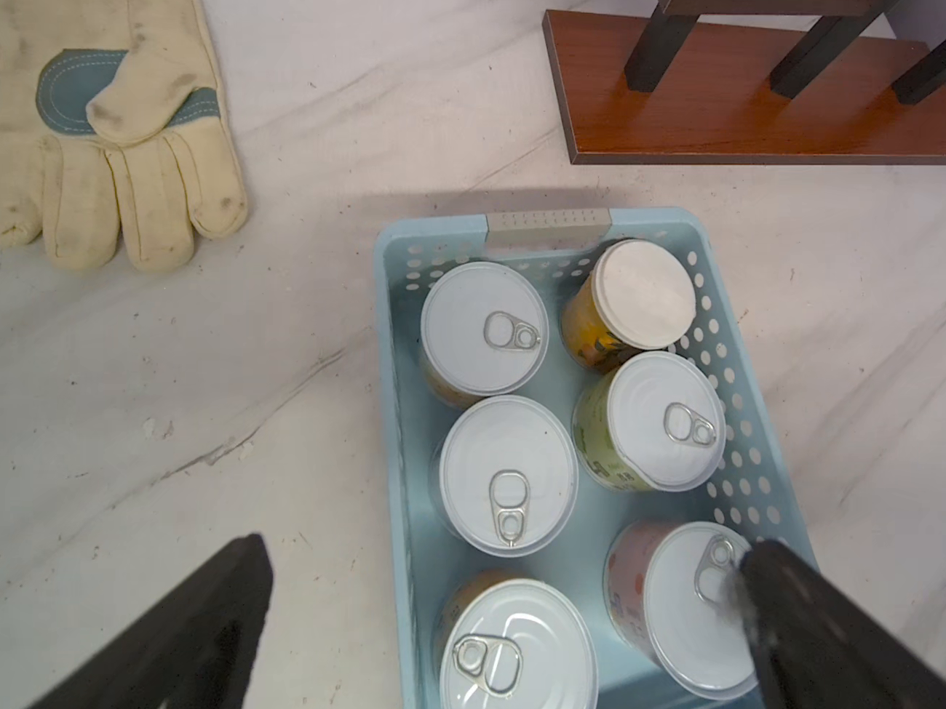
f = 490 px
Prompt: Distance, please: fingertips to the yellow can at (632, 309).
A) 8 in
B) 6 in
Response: A)

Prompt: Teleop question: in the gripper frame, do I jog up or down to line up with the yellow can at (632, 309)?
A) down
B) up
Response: A)

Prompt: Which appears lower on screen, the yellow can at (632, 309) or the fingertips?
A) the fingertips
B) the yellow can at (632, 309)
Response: A)

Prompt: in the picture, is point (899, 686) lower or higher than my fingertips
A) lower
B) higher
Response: A)

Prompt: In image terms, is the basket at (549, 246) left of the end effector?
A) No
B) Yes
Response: A)

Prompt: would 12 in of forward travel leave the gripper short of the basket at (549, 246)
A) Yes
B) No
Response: B)

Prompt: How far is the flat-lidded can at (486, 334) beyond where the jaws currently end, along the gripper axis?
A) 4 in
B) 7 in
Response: B)

